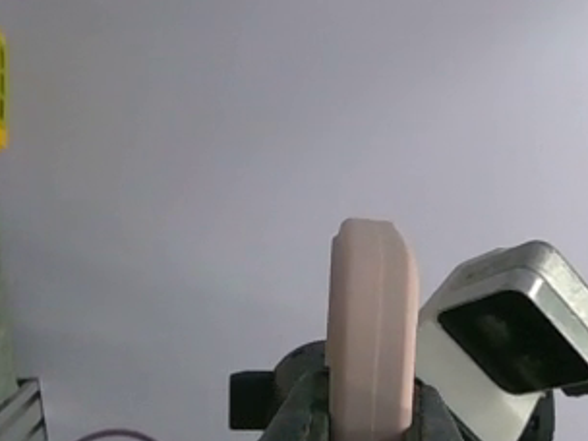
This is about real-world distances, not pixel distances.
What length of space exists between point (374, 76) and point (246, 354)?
0.989 ft

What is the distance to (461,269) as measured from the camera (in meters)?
0.283

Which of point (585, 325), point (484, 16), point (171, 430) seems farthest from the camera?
point (171, 430)

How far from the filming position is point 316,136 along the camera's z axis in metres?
0.812

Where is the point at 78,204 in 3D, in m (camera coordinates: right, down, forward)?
(-0.198, -0.013, 0.824)

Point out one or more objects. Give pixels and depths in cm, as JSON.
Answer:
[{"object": "pink case", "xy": [366, 331], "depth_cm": 11.4}]

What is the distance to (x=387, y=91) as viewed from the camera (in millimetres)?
805

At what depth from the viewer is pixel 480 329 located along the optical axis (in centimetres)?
25.9

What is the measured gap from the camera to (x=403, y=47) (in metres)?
0.799

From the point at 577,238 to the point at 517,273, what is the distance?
2.111ft

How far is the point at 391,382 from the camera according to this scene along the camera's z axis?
0.113 metres

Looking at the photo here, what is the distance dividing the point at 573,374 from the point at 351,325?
0.158m

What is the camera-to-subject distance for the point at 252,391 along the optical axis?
35.6cm

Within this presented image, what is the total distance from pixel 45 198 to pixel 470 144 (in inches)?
16.03

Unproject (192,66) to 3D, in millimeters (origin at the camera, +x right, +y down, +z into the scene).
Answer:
(-89, -140, 805)

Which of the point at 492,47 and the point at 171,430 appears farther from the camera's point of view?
the point at 171,430

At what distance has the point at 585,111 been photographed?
0.818 m
